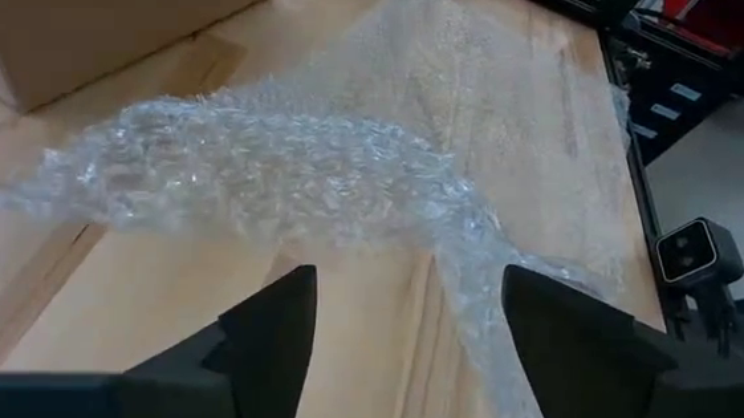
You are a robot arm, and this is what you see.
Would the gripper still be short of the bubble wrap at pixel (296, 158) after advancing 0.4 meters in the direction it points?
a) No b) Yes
a
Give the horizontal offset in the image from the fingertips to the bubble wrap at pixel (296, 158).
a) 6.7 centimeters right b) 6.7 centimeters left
b
